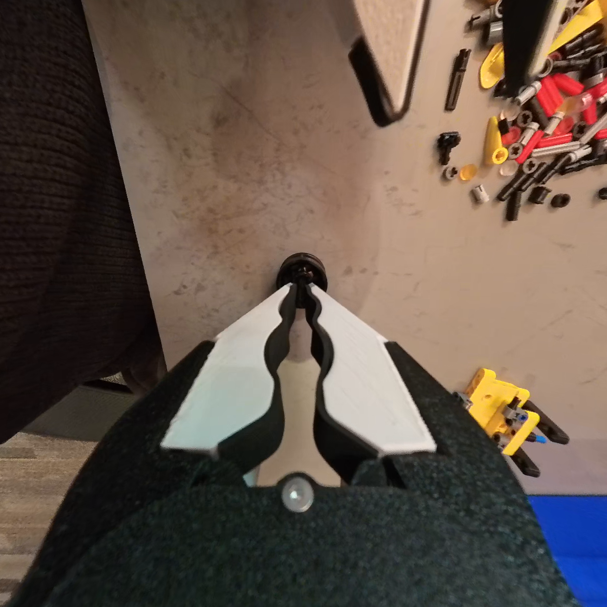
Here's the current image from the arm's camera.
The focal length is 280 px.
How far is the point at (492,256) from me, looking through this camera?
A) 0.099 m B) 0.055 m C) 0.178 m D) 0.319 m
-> C) 0.178 m
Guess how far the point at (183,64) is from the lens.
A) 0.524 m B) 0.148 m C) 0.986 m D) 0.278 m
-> B) 0.148 m
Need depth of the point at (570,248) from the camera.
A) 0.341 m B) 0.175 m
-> B) 0.175 m
